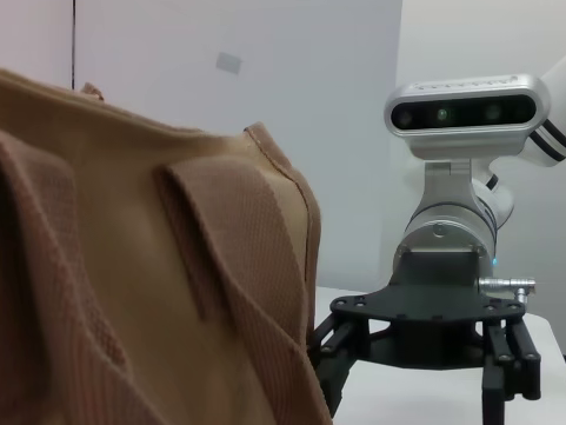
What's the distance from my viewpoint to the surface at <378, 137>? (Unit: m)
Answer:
The surface at <378, 137> sits about 0.872 m away.
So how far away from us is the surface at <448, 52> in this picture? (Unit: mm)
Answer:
Somewhere near 1869 mm.
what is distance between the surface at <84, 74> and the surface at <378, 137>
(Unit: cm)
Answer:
Just about 39.4 cm.
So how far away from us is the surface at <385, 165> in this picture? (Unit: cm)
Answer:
About 87.5 cm from the camera.
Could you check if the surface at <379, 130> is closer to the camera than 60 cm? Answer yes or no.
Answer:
No
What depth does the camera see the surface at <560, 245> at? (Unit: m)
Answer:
Estimated at 1.942 m.
